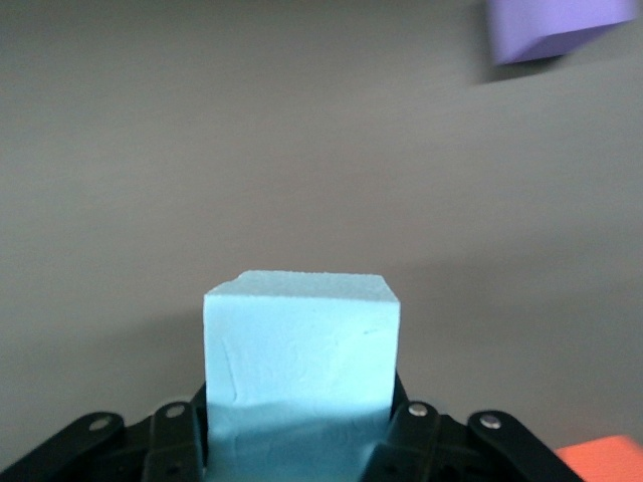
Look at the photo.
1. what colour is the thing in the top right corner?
purple
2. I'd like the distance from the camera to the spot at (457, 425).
around 0.113 meters
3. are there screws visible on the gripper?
yes, you can see screw heads on the black gripper parts.
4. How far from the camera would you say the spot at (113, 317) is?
around 0.331 meters
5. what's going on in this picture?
a black gripper is around a light blue foam-looking block above a plain grey surface, with a purple block and part of an orange object at the edges.
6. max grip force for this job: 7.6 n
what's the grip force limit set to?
7.6 n
